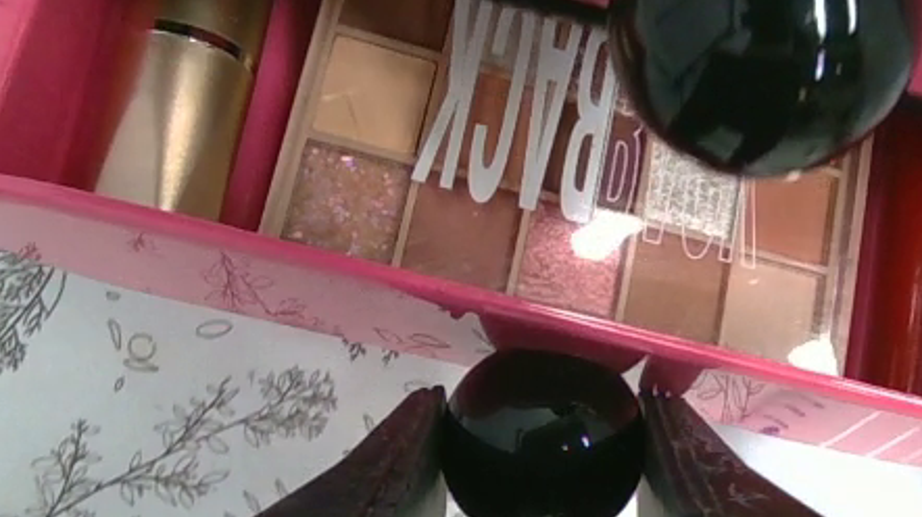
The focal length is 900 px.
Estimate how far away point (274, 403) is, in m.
0.215
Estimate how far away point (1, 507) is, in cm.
19.6
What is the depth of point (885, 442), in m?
0.157
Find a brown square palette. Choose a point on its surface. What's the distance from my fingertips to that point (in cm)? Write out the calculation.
Where the fingertips would meet: pixel (554, 414), depth ~ 14.9 cm
Brown square palette: pixel (474, 171), depth ~ 14.6 cm
Ahead = object depth - fingertip depth = 14.6 - 14.9 = -0.3 cm
Right of the fingertips ~ -1.3 cm
Down from the fingertips ~ -4.0 cm
Total distance = sqrt(ahead**2 + right**2 + down**2) = sqrt((-0.3)**2 + (-1.3)**2 + (-4.0)**2) = 4.2 cm
